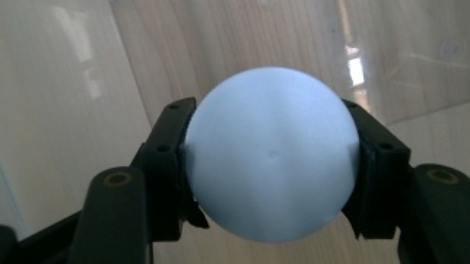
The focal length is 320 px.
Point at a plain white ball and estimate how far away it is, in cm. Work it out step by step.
Pixel: (270, 143)
Opposite edges: (271, 67), (271, 241)
Size in the image = 241 - 67 = 174 px
Real size ≈ 4.3 cm
Distance from the camera = focal length · real size / size in the image = 320 · 4.3 / 174 = 7.9 cm
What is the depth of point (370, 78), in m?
0.151
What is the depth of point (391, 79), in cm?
15.1
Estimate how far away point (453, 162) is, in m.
0.159
